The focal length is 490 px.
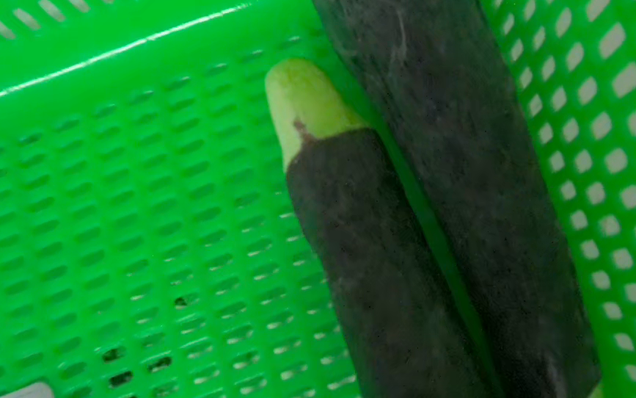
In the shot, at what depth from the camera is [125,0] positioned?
0.473 ft

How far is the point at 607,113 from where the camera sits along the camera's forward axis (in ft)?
0.304

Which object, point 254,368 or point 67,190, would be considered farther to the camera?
point 67,190

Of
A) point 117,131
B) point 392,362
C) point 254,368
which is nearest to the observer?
point 392,362

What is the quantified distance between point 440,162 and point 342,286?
0.034 metres

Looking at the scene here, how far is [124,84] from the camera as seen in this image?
0.529ft

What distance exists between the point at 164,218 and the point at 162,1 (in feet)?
0.181

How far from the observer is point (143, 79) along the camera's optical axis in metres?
0.160

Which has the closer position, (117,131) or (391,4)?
(391,4)

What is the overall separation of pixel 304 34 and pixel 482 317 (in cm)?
9.2

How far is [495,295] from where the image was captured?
10.1 cm

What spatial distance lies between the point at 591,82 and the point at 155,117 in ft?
0.398

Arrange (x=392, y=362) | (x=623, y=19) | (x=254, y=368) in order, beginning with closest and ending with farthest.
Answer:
(x=623, y=19)
(x=392, y=362)
(x=254, y=368)

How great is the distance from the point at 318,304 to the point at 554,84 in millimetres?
82

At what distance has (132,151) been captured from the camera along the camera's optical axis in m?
0.160

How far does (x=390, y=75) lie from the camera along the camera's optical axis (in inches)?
4.45

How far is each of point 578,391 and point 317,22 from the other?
0.376ft

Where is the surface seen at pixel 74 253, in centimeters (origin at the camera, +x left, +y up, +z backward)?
(6.8, -1.5, -16.0)

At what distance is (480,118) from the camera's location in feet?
0.344

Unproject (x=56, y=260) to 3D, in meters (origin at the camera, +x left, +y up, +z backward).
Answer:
(0.073, -0.017, -0.161)

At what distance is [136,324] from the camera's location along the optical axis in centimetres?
15.1

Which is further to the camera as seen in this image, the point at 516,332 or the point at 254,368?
the point at 254,368

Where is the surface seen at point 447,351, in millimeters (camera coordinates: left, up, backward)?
(-28, -30, -101)
